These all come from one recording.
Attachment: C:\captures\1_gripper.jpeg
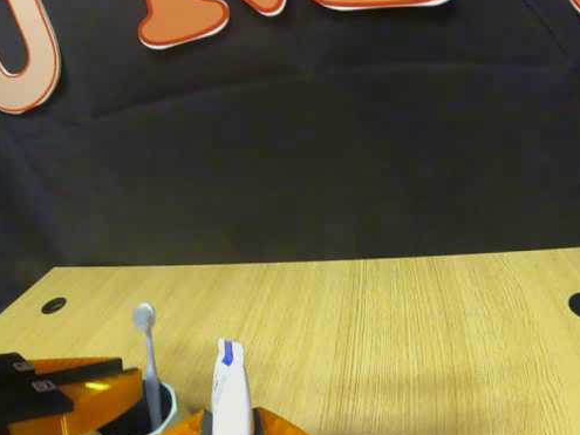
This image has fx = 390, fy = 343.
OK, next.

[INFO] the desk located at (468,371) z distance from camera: 30.3 centimetres
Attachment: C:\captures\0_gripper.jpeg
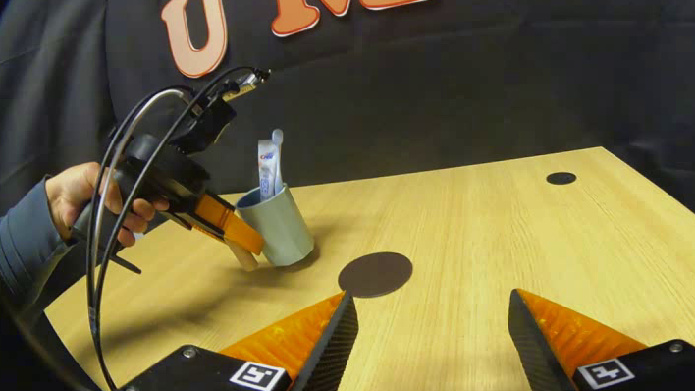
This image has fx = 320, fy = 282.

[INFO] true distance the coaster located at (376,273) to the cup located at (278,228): 13.3 centimetres
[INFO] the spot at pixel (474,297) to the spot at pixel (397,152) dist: 43.2 centimetres
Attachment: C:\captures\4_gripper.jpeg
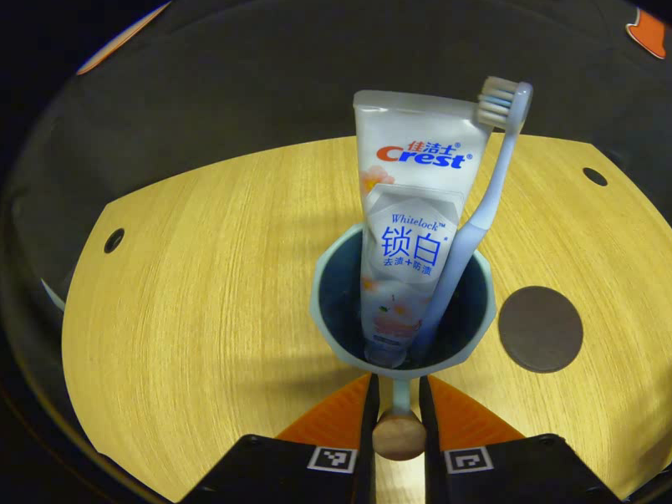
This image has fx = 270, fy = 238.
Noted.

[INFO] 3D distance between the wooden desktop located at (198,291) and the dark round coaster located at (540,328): 34.7 centimetres
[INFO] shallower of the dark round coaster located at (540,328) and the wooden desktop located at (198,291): The dark round coaster
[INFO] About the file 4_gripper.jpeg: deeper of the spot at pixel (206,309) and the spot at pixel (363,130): The spot at pixel (206,309)
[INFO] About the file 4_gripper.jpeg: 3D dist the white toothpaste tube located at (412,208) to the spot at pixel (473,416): 10.0 centimetres
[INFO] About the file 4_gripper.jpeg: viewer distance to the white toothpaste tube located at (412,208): 9.4 centimetres
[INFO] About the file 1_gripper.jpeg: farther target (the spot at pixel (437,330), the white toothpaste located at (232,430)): The spot at pixel (437,330)
